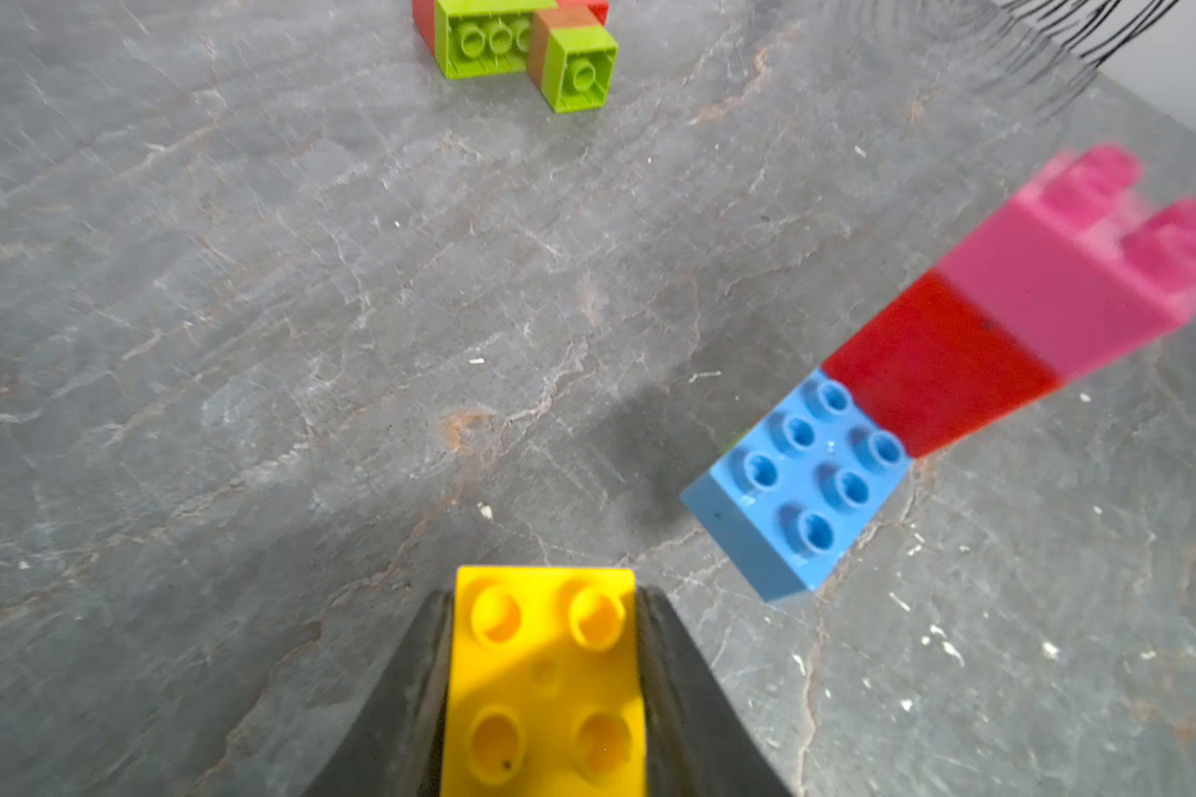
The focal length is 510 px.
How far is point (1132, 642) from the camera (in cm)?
17.9
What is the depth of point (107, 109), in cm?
22.5
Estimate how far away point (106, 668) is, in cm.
12.9
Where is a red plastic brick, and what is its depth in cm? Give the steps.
Position in the image: (933, 368)
Edges: (887, 429), (994, 322)
Apparent size = sqrt((994 - 887)^2 + (429 - 322)^2) = 151 px
Physical size ≈ 3.5 cm
Distance from the camera = focal length * physical size / apparent size = 510 * 3.5 / 151 = 11.8 cm
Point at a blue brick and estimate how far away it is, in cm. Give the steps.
Position in the image: (792, 493)
Edges: (730, 557), (874, 424)
Apparent size = sqrt((874 - 730)^2 + (557 - 424)^2) = 196 px
Physical size ≈ 5.1 cm
Distance from the camera = focal length * physical size / apparent size = 510 * 5.1 / 196 = 13.3 cm
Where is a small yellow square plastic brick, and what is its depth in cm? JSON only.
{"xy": [576, 691], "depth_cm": 7.0}
